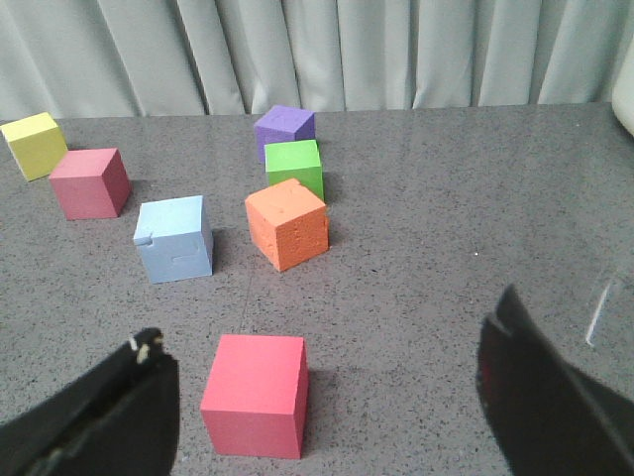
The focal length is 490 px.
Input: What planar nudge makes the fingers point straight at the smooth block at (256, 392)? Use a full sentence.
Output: Pointing the fingers straight at the smooth block at (256, 392) calls for a shift of 4.2 cm left and 14.5 cm down.
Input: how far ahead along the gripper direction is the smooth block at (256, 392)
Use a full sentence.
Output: To be level with the smooth block at (256, 392), the gripper must still advance 16.7 cm.
